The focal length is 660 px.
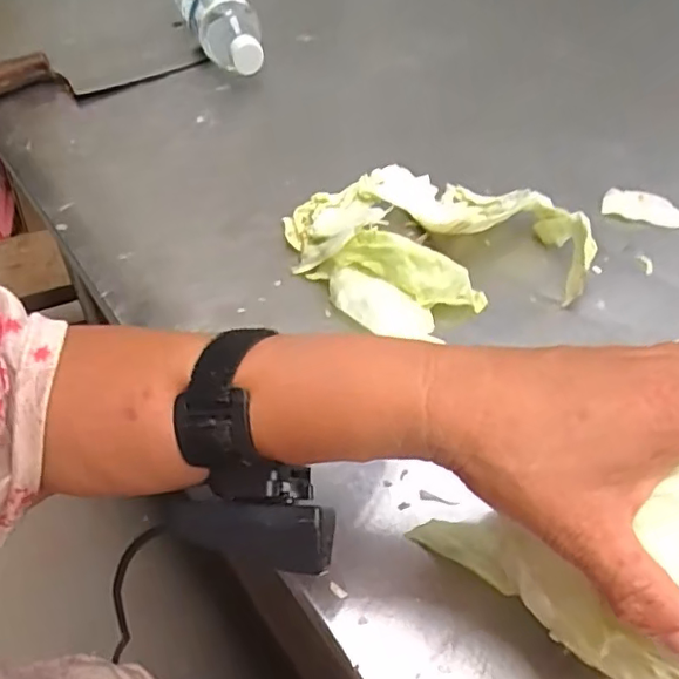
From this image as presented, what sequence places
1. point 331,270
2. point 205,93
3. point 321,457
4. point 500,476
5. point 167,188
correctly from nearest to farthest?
point 500,476 → point 321,457 → point 331,270 → point 167,188 → point 205,93

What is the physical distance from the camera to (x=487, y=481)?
24.1cm

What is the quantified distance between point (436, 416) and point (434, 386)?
0.039 ft

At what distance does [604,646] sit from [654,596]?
0.042 meters

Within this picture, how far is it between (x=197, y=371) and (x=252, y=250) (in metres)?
0.250

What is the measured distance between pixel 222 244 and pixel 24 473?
0.875ft

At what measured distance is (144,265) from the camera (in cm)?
48.1

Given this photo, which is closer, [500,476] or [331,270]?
[500,476]

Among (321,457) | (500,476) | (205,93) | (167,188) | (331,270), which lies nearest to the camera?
(500,476)

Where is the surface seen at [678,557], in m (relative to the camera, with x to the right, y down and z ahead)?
(0.119, 0.077, 0.239)

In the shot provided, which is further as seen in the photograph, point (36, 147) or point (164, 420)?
point (36, 147)

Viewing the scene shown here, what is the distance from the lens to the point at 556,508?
0.231 m

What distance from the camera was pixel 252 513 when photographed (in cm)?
27.7

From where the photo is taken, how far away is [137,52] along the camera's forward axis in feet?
2.368

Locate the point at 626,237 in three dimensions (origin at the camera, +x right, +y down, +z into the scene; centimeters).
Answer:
(23.0, -8.1, 55.8)

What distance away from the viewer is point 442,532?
0.344 metres

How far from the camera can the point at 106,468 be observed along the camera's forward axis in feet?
0.931

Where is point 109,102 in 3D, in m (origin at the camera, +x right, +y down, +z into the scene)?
(-0.239, -0.245, 0.672)

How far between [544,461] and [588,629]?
2.88 inches

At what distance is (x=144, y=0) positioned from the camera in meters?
0.798

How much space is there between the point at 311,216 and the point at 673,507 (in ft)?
1.170

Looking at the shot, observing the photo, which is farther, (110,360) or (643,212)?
(643,212)

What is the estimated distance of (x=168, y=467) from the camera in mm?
281
